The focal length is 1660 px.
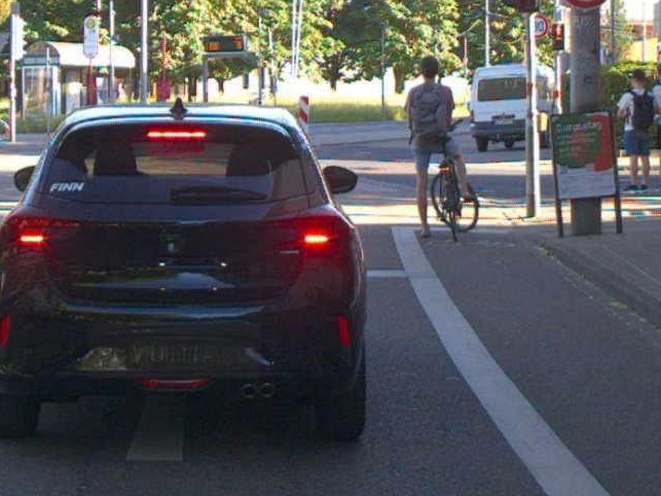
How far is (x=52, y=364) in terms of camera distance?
6931 millimetres

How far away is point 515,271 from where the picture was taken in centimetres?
1453

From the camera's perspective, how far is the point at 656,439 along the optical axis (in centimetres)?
766

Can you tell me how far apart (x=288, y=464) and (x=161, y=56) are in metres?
68.7

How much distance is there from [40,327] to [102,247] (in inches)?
17.8

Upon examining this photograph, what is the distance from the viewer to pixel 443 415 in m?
8.19

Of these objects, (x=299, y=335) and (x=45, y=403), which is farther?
(x=45, y=403)

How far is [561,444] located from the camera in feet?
24.6

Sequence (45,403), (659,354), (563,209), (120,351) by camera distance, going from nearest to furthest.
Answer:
(120,351)
(45,403)
(659,354)
(563,209)

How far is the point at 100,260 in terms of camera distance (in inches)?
276

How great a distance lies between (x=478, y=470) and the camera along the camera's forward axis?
23.0ft

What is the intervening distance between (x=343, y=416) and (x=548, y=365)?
2499mm

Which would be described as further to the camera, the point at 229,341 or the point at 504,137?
the point at 504,137

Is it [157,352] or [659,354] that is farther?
[659,354]

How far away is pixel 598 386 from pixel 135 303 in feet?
10.1

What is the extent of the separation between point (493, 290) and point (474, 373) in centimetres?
381

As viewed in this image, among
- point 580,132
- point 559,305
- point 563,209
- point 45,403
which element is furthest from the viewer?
point 580,132

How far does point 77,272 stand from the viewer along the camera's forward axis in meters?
6.90

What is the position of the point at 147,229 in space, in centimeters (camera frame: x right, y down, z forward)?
(-78, -7, 704)

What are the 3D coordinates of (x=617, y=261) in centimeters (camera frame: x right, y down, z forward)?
(239, 10, 1413)

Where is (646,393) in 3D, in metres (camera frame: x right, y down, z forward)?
(1.62, 0.70, 8.72)

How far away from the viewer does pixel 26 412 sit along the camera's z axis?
23.7 feet

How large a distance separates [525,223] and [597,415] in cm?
1174
